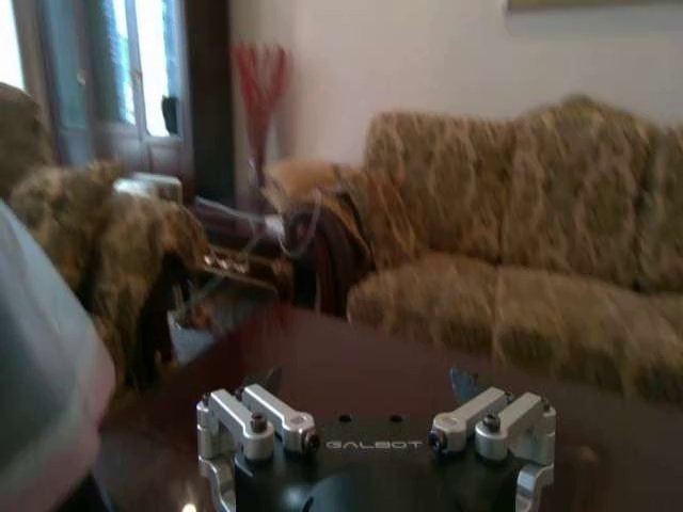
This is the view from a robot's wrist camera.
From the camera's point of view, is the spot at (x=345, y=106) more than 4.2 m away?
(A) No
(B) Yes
(A) No
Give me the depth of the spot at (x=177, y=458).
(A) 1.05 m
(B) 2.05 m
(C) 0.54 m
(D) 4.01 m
(C) 0.54 m
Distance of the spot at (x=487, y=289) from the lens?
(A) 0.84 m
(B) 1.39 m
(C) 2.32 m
(B) 1.39 m
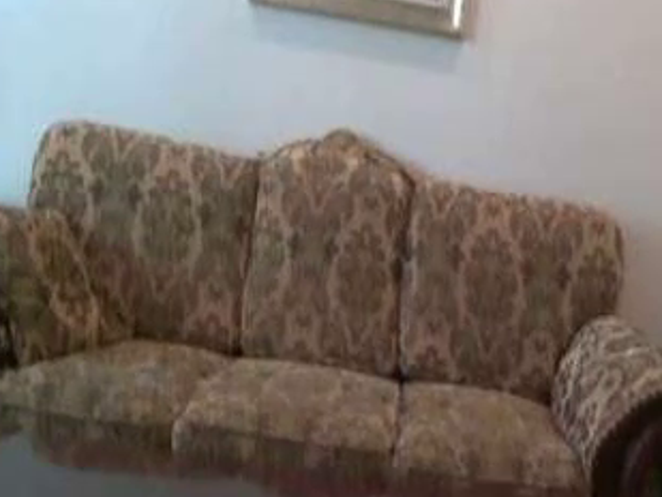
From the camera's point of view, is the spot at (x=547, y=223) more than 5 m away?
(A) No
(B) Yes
(A) No
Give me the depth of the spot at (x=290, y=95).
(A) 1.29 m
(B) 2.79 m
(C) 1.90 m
(B) 2.79 m
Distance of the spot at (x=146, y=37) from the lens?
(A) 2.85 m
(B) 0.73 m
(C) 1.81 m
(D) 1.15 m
(A) 2.85 m
